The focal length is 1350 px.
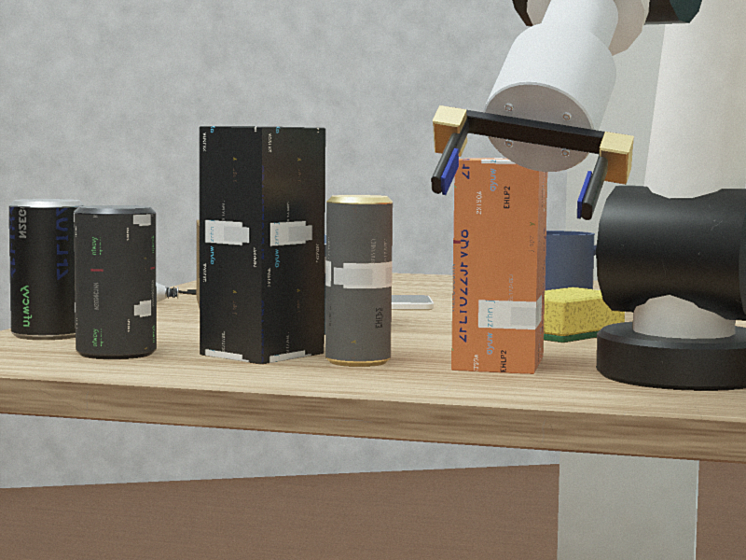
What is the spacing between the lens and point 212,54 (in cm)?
378.2

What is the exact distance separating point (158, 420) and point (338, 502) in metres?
2.731

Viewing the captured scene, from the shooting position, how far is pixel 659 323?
1.006 meters

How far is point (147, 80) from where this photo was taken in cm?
375.1

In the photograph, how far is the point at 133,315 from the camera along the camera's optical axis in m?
1.086

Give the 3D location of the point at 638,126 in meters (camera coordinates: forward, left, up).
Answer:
(2.277, -0.449, 0.260)

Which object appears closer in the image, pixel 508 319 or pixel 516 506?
pixel 508 319

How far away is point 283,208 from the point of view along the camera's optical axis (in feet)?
3.532

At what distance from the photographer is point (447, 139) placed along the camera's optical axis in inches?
30.82

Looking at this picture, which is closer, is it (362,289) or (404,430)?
(404,430)

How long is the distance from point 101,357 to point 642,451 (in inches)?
17.52

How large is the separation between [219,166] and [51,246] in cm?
19.3

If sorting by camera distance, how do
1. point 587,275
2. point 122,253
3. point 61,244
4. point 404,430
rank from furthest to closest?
point 587,275
point 61,244
point 122,253
point 404,430

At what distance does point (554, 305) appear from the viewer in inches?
47.53

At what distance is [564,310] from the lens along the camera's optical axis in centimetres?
120.1

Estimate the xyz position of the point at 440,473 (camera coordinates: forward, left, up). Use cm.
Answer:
(399.9, -20.1, -57.5)

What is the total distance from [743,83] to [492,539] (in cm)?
246.0
